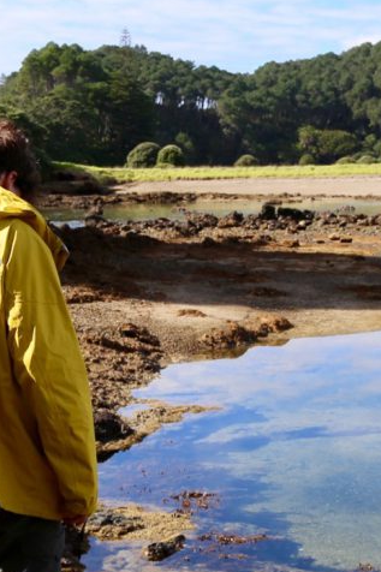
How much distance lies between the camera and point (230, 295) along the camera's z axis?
629 inches

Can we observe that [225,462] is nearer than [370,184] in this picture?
Yes

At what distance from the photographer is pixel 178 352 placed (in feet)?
38.7

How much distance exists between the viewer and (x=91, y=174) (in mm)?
62214

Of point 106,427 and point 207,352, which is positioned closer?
point 106,427

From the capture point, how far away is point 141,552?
18.4 ft

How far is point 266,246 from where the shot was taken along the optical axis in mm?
23621

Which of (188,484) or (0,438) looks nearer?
(0,438)

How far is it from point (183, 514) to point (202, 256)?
15.0m

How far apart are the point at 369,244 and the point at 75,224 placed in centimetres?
1022

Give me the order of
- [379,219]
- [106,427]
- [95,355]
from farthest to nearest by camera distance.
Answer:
[379,219], [95,355], [106,427]

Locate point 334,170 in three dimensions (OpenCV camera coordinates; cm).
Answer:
(841, -674, 6396)

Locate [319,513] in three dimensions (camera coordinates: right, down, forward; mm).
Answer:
(740, 1309, 6166)

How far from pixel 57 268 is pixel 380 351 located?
896 centimetres

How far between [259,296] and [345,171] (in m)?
47.8

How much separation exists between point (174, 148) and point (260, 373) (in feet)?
233

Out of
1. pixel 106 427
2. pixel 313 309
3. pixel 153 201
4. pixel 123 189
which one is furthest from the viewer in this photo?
pixel 123 189

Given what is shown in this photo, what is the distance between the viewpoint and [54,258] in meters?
3.01

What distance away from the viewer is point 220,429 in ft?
26.7

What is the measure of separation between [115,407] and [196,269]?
395 inches

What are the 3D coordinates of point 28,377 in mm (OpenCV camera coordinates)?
(-421, 239, 2792)

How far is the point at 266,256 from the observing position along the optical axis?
21.2 meters

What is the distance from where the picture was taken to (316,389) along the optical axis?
9549 mm
